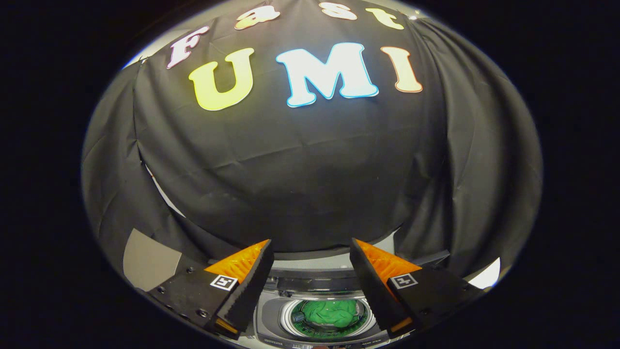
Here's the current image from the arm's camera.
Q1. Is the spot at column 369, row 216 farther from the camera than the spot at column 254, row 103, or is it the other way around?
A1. the spot at column 369, row 216

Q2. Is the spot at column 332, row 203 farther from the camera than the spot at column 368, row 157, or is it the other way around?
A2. the spot at column 332, row 203

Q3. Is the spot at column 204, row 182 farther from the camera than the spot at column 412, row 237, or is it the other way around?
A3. the spot at column 412, row 237

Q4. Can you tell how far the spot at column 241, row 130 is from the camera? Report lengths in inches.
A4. approximately 22.4 inches

